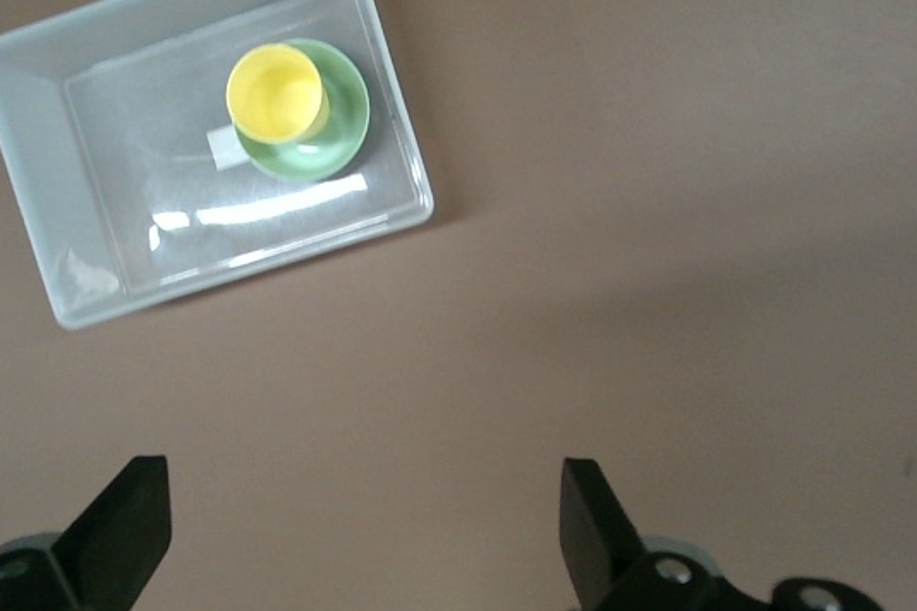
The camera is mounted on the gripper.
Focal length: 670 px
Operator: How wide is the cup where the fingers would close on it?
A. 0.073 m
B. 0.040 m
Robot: A. 0.073 m
